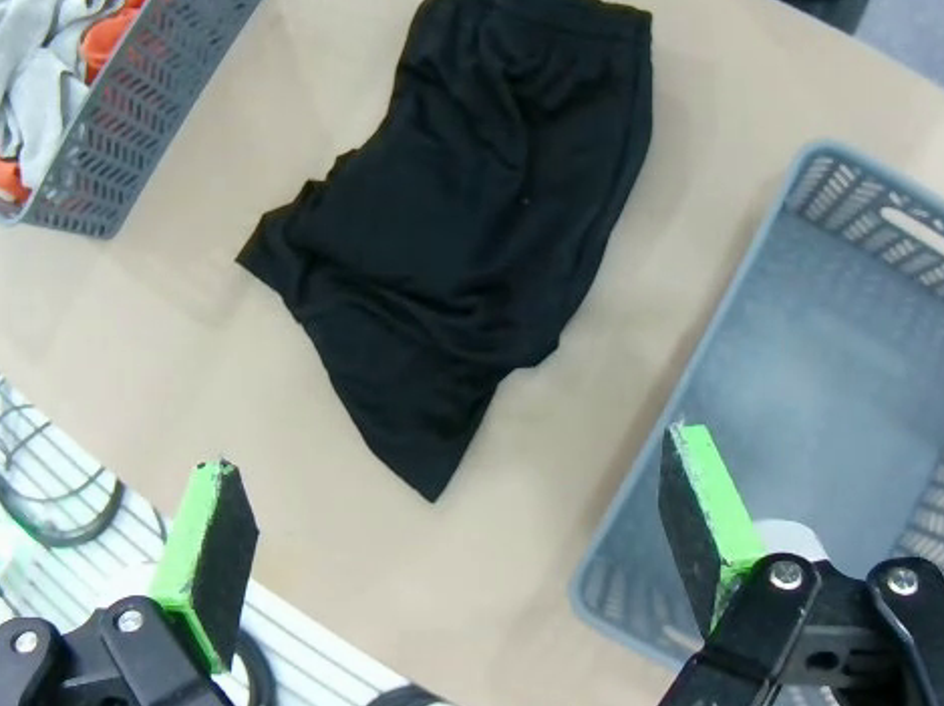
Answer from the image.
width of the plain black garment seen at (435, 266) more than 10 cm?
yep
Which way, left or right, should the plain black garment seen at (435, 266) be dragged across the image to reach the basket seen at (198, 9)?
left
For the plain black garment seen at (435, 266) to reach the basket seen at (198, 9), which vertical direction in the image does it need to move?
up
